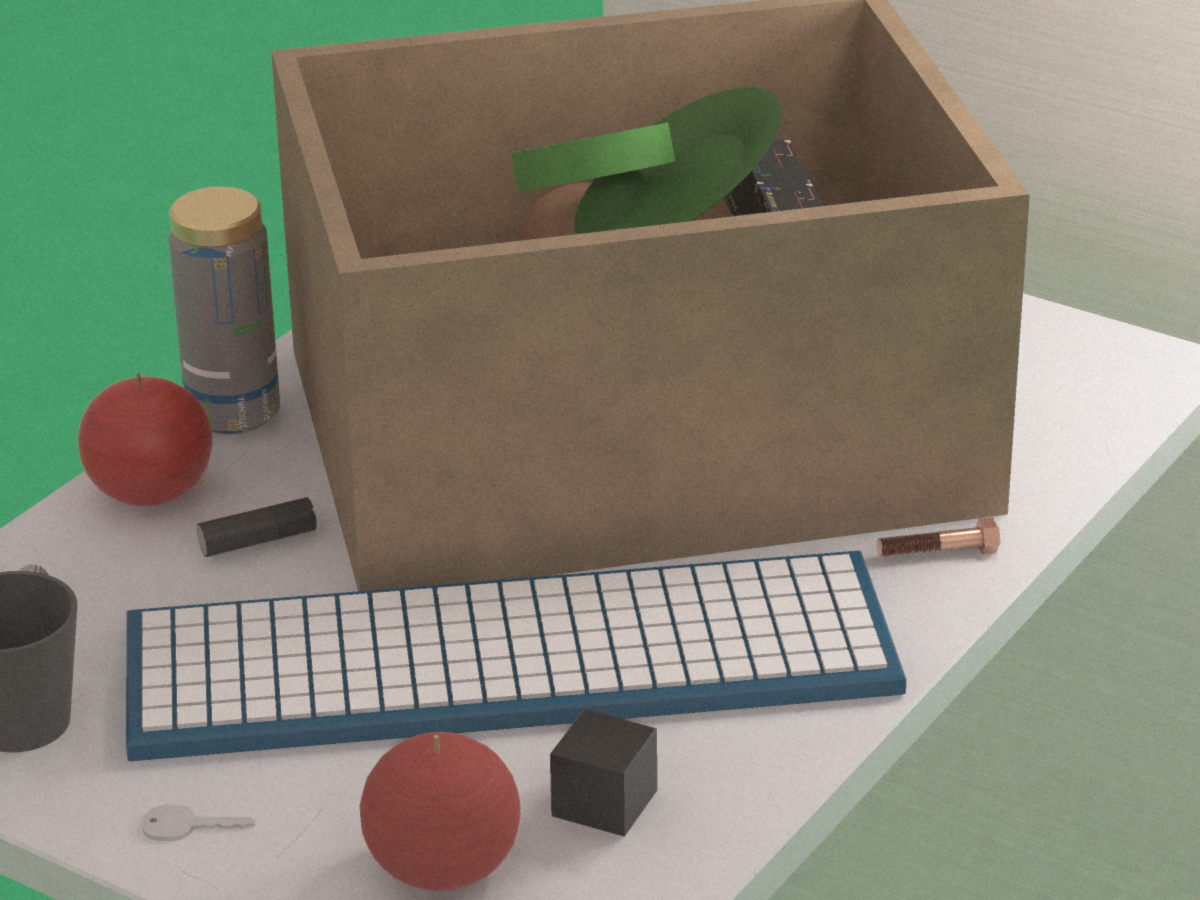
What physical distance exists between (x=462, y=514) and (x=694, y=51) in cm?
38.3

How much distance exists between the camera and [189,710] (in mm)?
1722

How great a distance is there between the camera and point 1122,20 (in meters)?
2.115

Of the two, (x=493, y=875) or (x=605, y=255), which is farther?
(x=605, y=255)

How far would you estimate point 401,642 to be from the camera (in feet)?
5.821

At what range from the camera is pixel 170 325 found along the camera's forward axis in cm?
398.8

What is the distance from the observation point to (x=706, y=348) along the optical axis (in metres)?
1.800

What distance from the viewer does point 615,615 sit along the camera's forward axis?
179.4cm

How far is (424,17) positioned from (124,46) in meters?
0.458

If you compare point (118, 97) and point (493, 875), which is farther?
point (118, 97)

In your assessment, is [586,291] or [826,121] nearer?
[586,291]

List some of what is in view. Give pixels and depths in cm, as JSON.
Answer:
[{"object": "battery", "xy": [256, 526], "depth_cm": 187.8}, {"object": "key", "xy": [184, 822], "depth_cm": 166.1}]

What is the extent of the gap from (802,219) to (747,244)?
0.113ft

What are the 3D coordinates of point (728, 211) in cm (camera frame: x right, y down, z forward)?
(8.6, -16.0, 208.8)

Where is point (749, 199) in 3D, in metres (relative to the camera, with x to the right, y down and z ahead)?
(0.094, -0.158, 1.965)

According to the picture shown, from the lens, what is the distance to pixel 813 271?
1788mm

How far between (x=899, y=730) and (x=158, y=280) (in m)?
2.494

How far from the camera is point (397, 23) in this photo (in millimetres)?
4768
